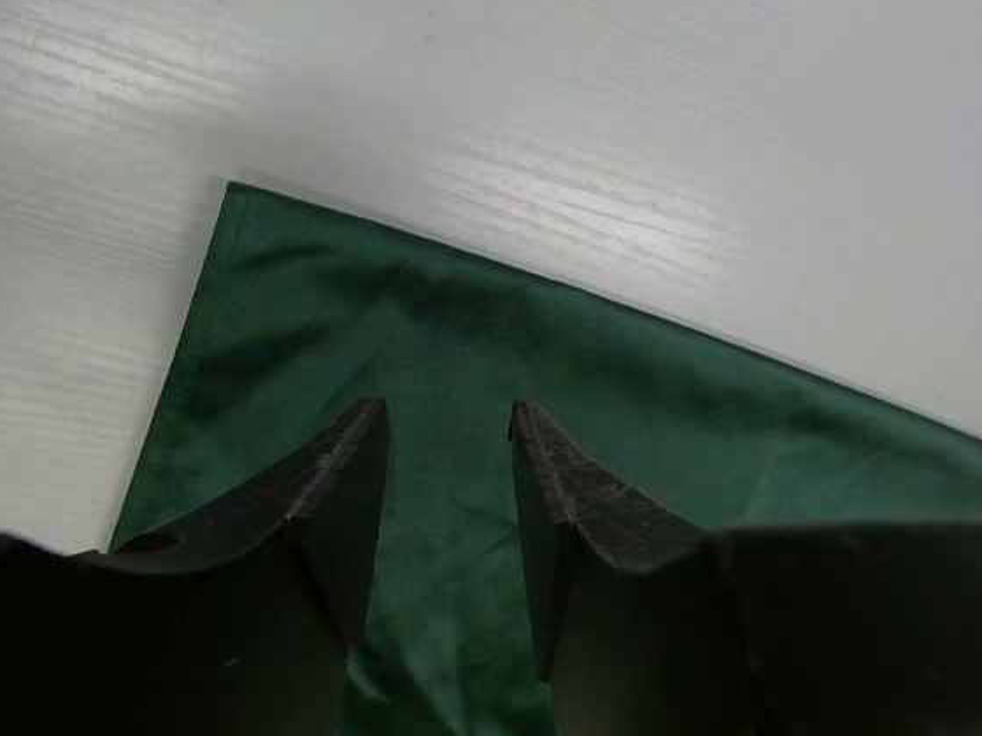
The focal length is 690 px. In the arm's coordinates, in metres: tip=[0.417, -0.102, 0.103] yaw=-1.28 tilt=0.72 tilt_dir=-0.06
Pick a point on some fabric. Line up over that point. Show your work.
Fabric: pixel (323, 311)
Going straight down, the gripper lands at: (381, 332)
Gap right in the picture ~ -0.019 m
Gap up in the picture ~ 0.009 m
Picture right, in the arm's axes = (cos(yaw), sin(yaw)) = (cos(-1.28), sin(-1.28)) = (0.287, -0.958)
Picture up, in the arm's axes = (-sin(yaw), cos(yaw)) = (0.958, 0.287)
Move = gap right * picture right + gap up * picture up = -0.019 * (0.287, -0.958) + 0.009 * (0.958, 0.287) = (0.003, 0.021) m
Goal = tip + move = (0.417, -0.102) + (0.003, 0.021) = (0.420, -0.081) m
Length of the move = sqrt(0.003**2 + 0.021**2) = 0.021 m
Lined up before the move (within 0.02 m)? 0.021 >= 0.02, so no
